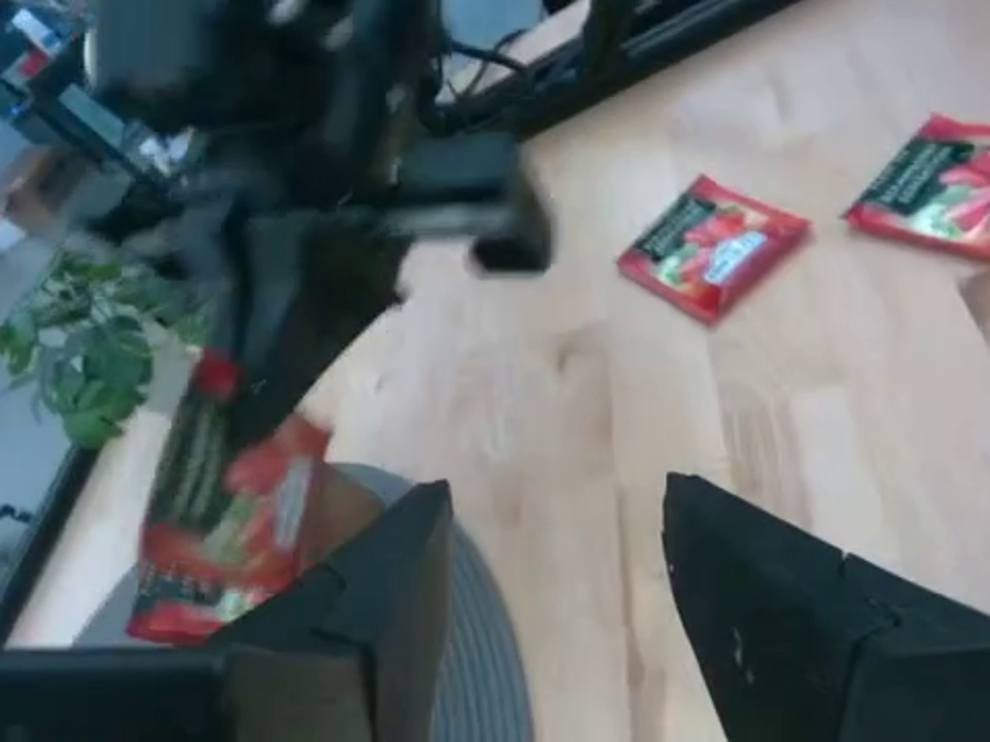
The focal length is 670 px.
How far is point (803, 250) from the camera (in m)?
0.296
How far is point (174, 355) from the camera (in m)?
0.523
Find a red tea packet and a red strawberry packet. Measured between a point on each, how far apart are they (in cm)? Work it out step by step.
Red tea packet: at (221, 532), depth ≈ 20.7 cm
Red strawberry packet: at (982, 188), depth ≈ 25.8 cm
Gap in the image plane ≈ 30.1 cm
Depth gap = 25.8 − 20.7 = 5.1 cm
Straight-line distance = √(gap in the image plane² + depth gap²) = √(30.1² + 5.1²) = 30.5 cm
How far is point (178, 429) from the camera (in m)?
0.208
